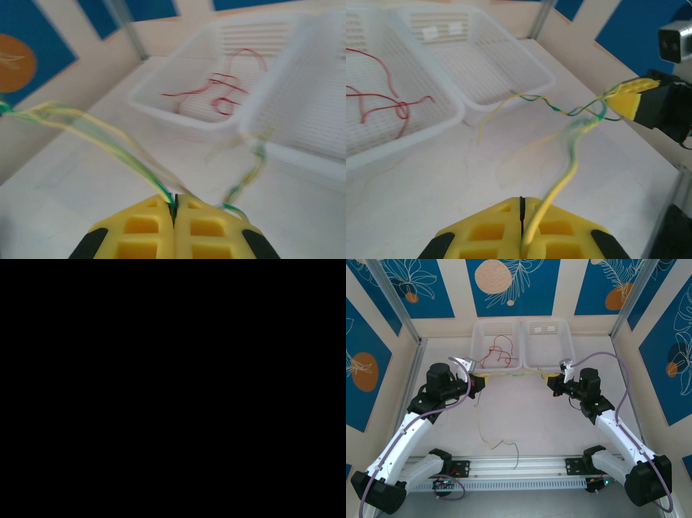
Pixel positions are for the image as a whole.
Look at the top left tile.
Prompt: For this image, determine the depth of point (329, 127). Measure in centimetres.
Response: ~34 centimetres

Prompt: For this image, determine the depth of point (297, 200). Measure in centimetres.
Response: ~29 centimetres

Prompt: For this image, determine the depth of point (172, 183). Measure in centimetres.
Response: ~39 centimetres

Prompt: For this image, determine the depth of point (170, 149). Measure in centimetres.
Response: ~45 centimetres

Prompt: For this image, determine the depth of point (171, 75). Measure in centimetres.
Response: ~52 centimetres

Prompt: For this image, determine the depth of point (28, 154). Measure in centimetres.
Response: ~71 centimetres

